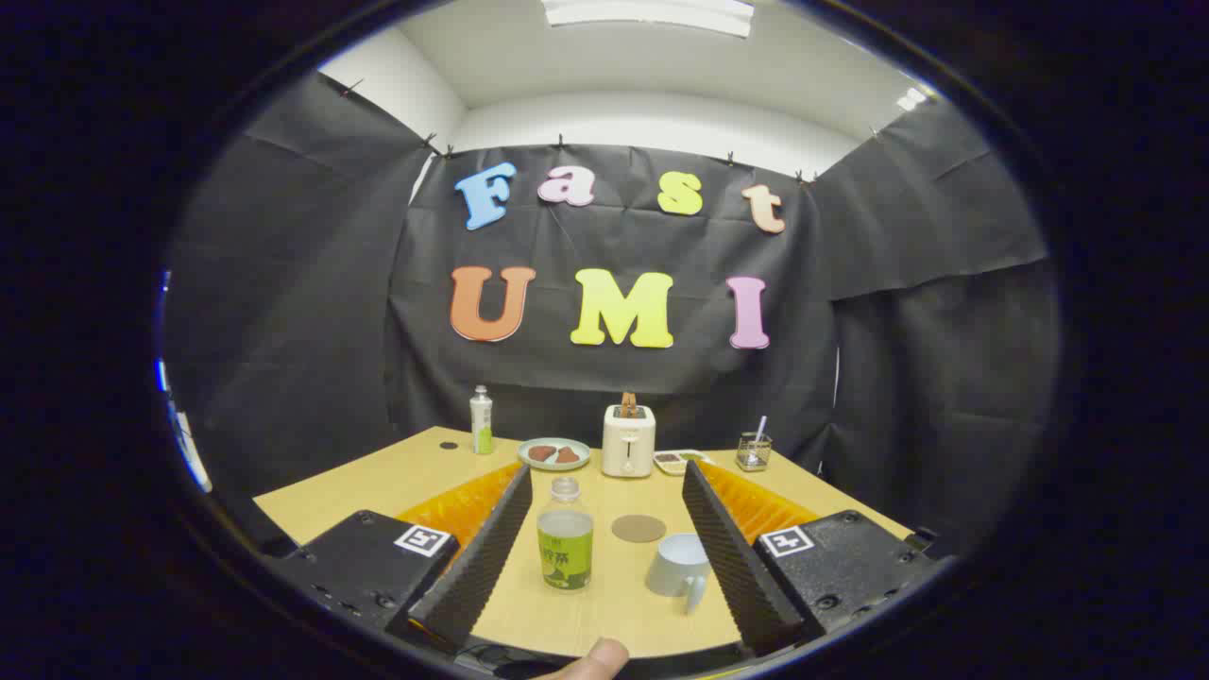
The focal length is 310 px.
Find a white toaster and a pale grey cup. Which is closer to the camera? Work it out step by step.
White toaster: at (628, 441), depth ≈ 66.8 cm
Pale grey cup: at (681, 567), depth ≈ 23.6 cm
Compare the depths: 23.6 < 66.8
Closer: pale grey cup
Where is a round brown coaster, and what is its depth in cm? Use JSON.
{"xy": [638, 528], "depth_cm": 41.8}
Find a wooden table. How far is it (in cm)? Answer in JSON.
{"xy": [378, 477], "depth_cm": 42.5}
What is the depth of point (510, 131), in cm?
107.1
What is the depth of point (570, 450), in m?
0.787
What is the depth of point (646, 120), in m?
1.101
